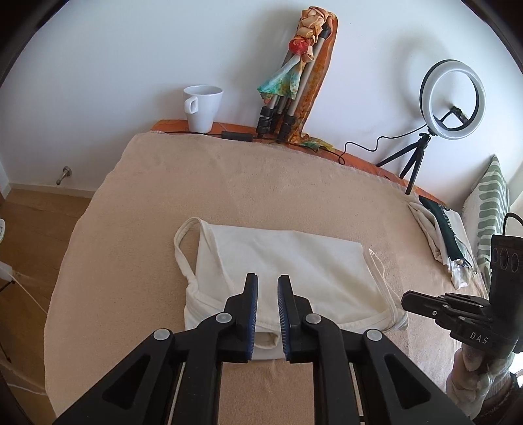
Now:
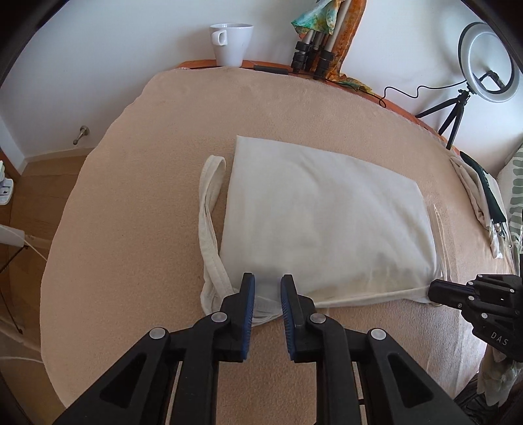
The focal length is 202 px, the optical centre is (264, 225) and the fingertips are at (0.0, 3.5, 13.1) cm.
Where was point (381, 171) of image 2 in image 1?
[325, 240]
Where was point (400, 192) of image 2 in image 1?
[342, 256]
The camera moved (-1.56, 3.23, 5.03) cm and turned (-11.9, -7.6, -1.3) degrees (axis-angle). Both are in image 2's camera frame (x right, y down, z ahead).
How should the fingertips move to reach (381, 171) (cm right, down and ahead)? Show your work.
In image 1: (325, 240)
Lens distortion: too large to triangulate
Depth ≈ 19.5 cm
Right of the camera ≈ 13.3 cm
Down from the camera ≈ -6.2 cm
From the fingertips = (right, down, depth) − fingertips = (13.3, -6.2, 19.5) − (0.0, 3.5, 13.1) = (13.3, -9.7, 6.4) cm
Would closing now pinch that exact spot? no
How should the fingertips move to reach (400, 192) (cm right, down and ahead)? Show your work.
In image 1: (342, 256)
Lens distortion: too large to triangulate
Depth ≈ 18.6 cm
Right of the camera ≈ 15.3 cm
Down from the camera ≈ -3.7 cm
From the fingertips = (right, down, depth) − fingertips = (15.3, -3.7, 18.6) − (0.0, 3.5, 13.1) = (15.3, -7.2, 5.5) cm
Would closing now pinch that exact spot? no
